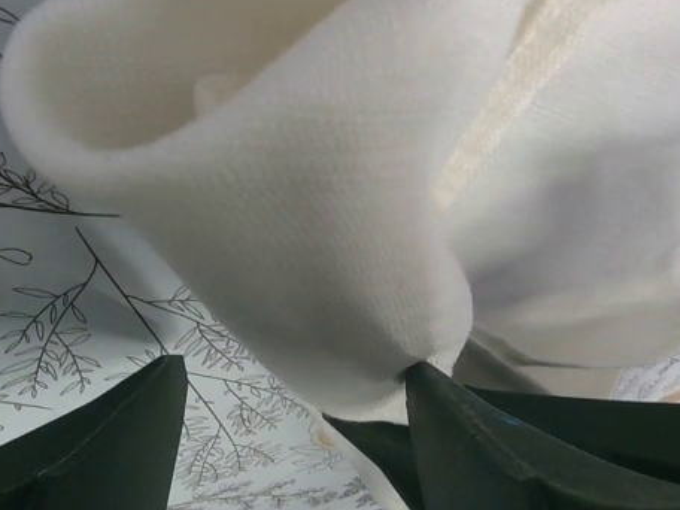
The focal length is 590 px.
For the spot at 243,221 versus the spot at 181,474, closer to the camera is the spot at 243,221.
The distance between the lens and the spot at 673,109 is 151 mm.
The camera depth at the spot at 369,146 is 97 mm.
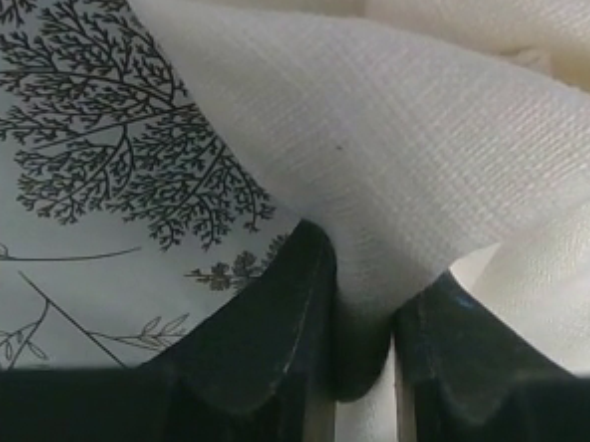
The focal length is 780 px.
For the spot at 292,335 versus the spot at 122,243, closer to the camera is the spot at 292,335.
The distance between the lens and the spot at 399,42 is 109 mm.
The camera depth at the spot at 108,273 is 160 mm.
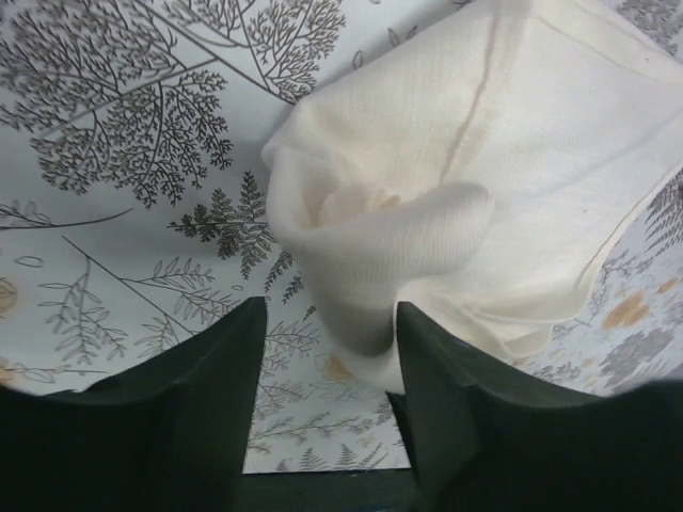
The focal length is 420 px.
For the spot at 179,382 versus the spot at 538,253, closer to the camera is the spot at 179,382.
The distance between the lens and the spot at 98,242 is 137 mm.
The camera depth at the spot at 398,239 is 133 mm.
